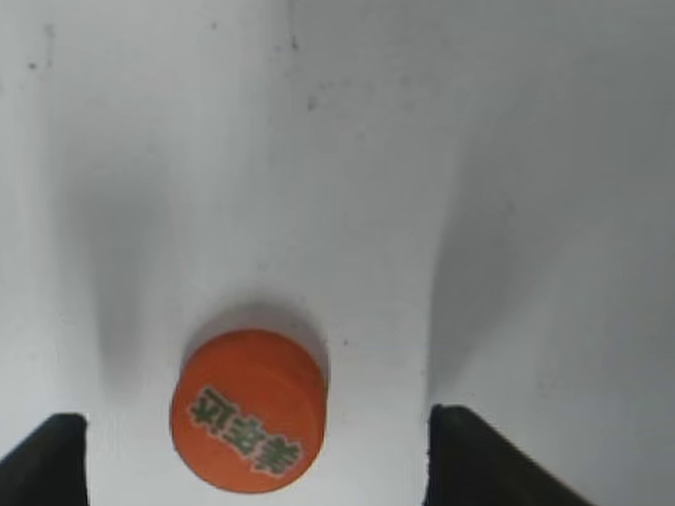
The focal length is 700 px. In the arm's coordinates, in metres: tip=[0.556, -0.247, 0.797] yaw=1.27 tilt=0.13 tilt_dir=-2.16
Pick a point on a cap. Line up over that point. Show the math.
Cap: at (250, 410)
Where the gripper would land: (262, 447)
Error right in the picture ≈ -0.002 m
Error up in the picture ≈ 0.007 m
Picture right, in the arm's axes = (cos(yaw), sin(yaw)) = (cos(1.27), sin(1.27)) = (0.296, 0.955)
Picture up, in the arm's axes = (-sin(yaw), cos(yaw)) = (-0.955, 0.296)
Move = error right · picture right + error up · picture up = -0.002 · (0.296, 0.955) + 0.007 · (-0.955, 0.296) = (-0.007, 0.000) m
New position = tip + move = (0.556, -0.247) + (-0.007, 0.000) = (0.549, -0.247) m
Distance to move = √((-0.007)² + 0.000²) = 0.007 m
Lined up to begin with (within 0.02 m)? 0.007 < 0.02, so yes
